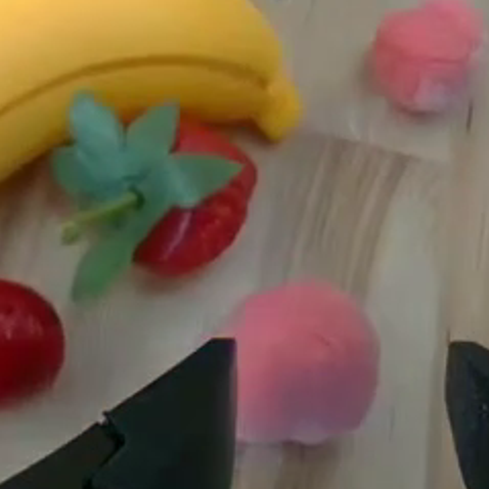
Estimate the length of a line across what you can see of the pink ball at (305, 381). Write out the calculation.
Real span ≈ 3.5 cm
Opposite edges: (305, 281), (305, 445)
Apparent span = 445 - 281 = 164 px
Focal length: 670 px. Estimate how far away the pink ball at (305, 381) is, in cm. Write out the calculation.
Distance from the camera = focal length * real span / apparent span = 670 * 3.5 / 164 = 14.3 cm
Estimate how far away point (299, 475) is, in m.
0.140
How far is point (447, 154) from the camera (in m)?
0.170
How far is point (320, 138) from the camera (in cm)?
16.3
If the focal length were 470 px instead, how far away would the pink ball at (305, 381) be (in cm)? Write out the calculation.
Distance from the camera = focal length * real span / apparent span = 470 * 3.5 / 164 = 10.0 cm
